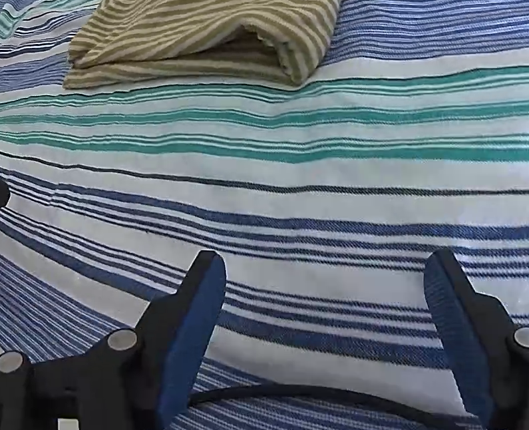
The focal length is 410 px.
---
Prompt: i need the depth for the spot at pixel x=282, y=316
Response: 13.4 cm.

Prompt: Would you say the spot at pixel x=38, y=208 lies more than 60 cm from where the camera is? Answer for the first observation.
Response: No.

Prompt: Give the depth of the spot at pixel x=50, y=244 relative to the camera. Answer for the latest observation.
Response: 20.5 cm.

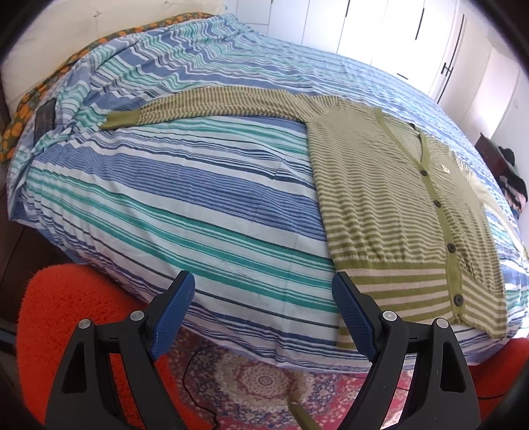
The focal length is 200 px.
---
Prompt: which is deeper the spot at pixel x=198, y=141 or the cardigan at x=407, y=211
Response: The spot at pixel x=198, y=141.

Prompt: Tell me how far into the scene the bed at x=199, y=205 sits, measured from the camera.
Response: 19.5 cm.

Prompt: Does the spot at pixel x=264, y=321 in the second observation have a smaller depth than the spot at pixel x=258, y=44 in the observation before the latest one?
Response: Yes.

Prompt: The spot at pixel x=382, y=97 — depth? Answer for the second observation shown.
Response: 55.1 cm.

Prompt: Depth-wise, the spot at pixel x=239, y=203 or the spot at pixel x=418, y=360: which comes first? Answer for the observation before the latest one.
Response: The spot at pixel x=418, y=360.

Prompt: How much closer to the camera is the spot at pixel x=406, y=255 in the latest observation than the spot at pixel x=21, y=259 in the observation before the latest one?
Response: 3.4 cm.

